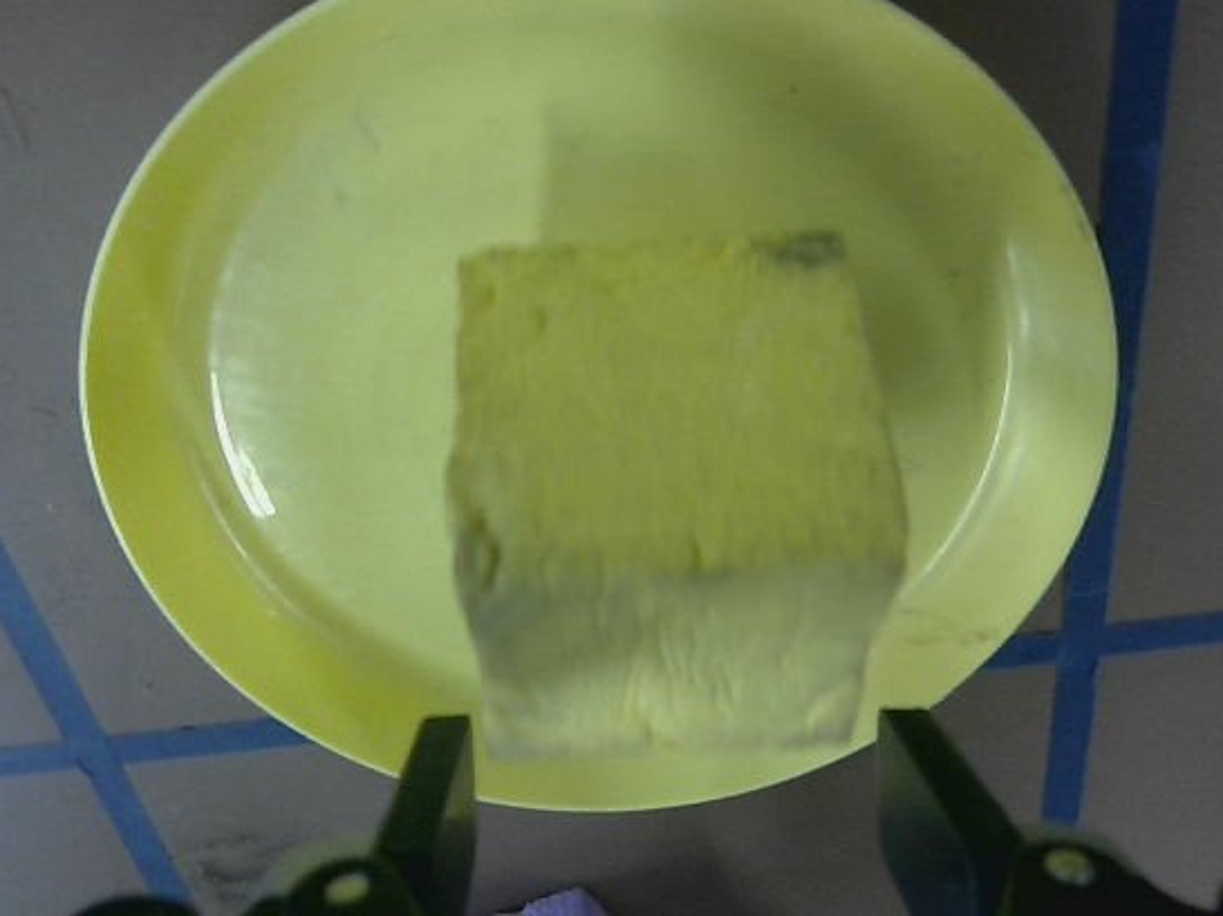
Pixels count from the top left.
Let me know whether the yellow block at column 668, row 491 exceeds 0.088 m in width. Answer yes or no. no
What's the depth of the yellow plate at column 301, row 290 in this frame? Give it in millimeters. 190
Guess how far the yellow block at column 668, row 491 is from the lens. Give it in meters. 0.137
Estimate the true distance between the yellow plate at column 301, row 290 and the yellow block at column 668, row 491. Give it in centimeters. 8.9
